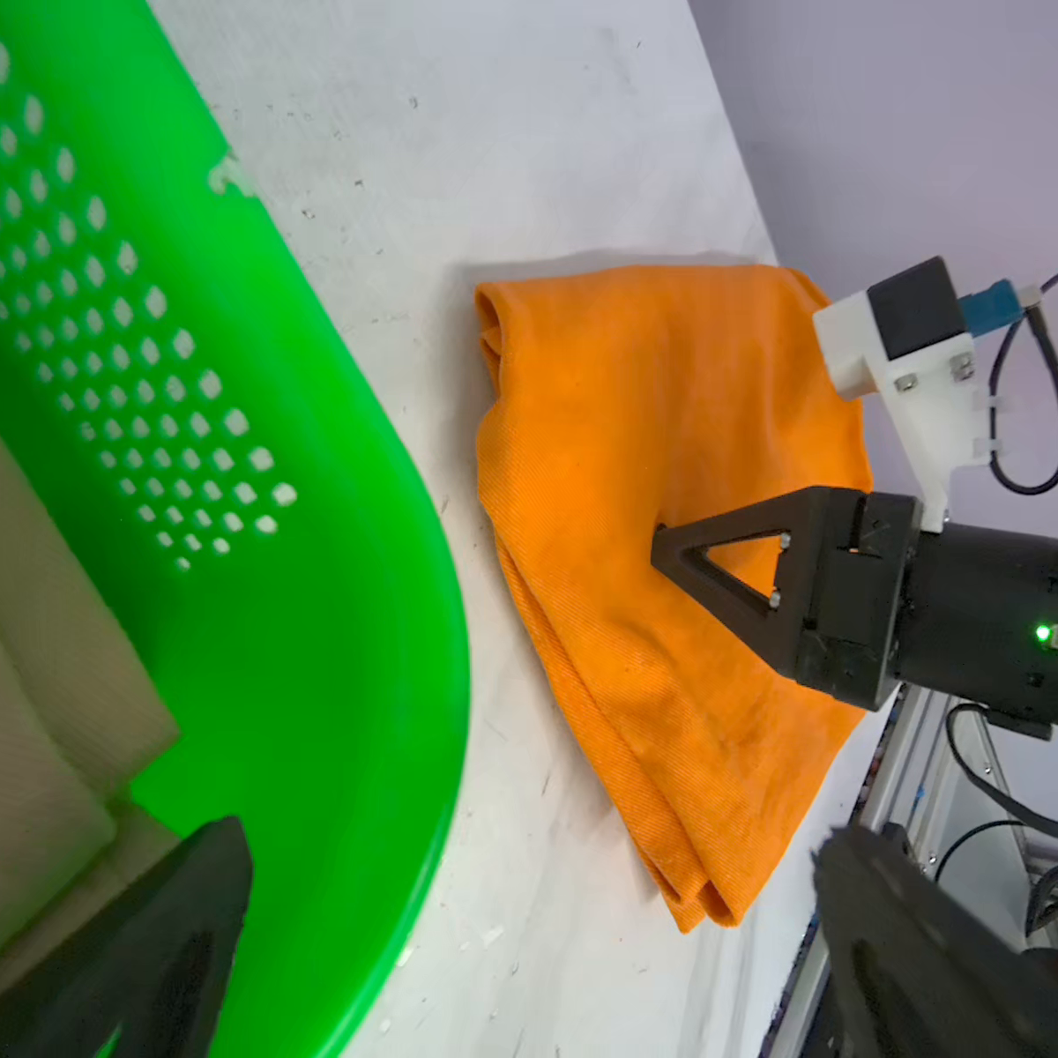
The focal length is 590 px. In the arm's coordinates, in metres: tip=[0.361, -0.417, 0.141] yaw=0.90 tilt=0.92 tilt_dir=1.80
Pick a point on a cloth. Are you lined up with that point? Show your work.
Cloth: pixel (669, 409)
Going straight down, the gripper lands at: (459, 821)
Offset right in the picture ≈ 0.155 m
Offset up in the picture ≈ 0.139 m
Picture right, in the arm's axes = (cos(yaw), sin(yaw)) = (cos(0.90), sin(0.90)) = (0.622, 0.783)
Picture up, in the arm's axes = (-sin(yaw), cos(yaw)) = (-0.783, 0.622)
Move = offset right × picture right + offset up × picture up = 0.155 × (0.622, 0.783) + 0.139 × (-0.783, 0.622) = (-0.012, 0.208) m
New position = tip + move = (0.361, -0.417) + (-0.012, 0.208) = (0.349, -0.209) m
Length of the move = √((-0.012)² + 0.208²) = 0.208 m
Lined up (within 0.02 m)? 0.208 ≥ 0.02, so no
